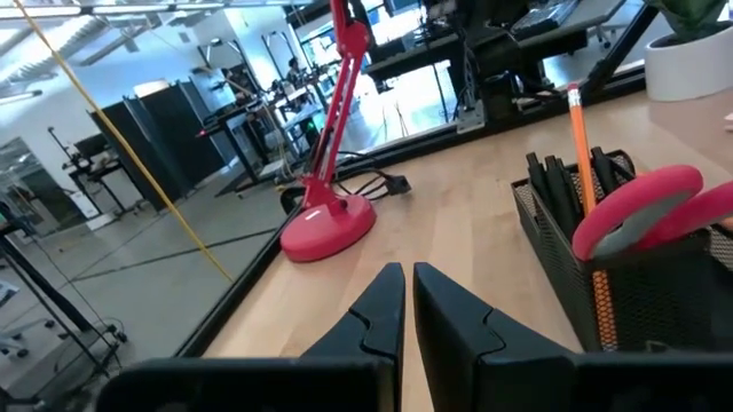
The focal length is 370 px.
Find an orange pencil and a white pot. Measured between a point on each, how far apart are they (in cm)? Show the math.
Orange pencil: at (604, 309), depth ~ 18.6 cm
White pot: at (691, 66), depth ~ 46.4 cm
Gap in the image plane ~ 36.9 cm
Depth gap = 46.4 - 18.6 = 27.8 cm
Total distance = sqrt(gap in the image plane**2 + depth gap**2) = sqrt(36.9**2 + 27.8**2) = 46.2 cm
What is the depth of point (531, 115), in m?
0.627
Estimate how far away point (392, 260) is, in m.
0.431
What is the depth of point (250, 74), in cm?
446.6
